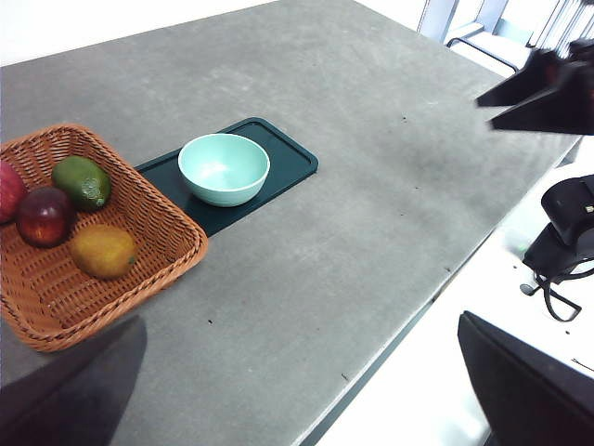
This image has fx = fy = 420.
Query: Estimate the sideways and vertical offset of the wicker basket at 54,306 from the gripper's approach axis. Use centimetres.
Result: left: 26, then down: 17
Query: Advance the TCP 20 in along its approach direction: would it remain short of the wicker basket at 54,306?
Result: no
